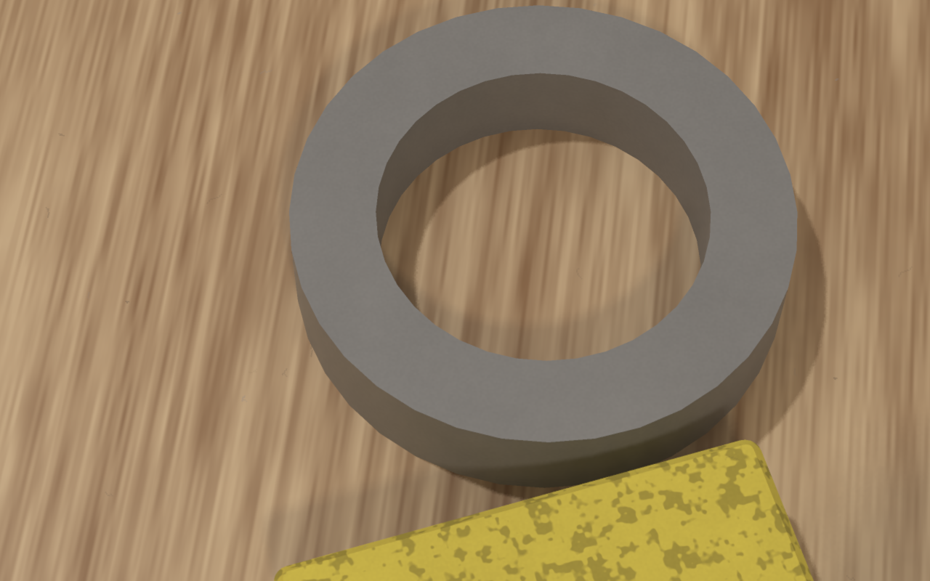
> Please tell me the depth of the surface at (x=540, y=376) as seen from the camera. (in cm)
approx. 48.7 cm
> Depth estimate for the surface at (x=410, y=149), please. (in cm)
approx. 52.6 cm
> What's the camera depth reading for the surface at (x=454, y=120)? (in cm)
approx. 53.3 cm
> please estimate depth for the surface at (x=342, y=117)
(in cm)
approx. 52.0 cm
> camera to the surface at (x=411, y=453) distance pls
(in cm)
approx. 50.4 cm
> distance camera the surface at (x=184, y=425)
(in cm)
approx. 50.8 cm
> what's the real distance the surface at (x=540, y=376) to the surface at (x=184, y=425)
(in cm)
approx. 8.4 cm
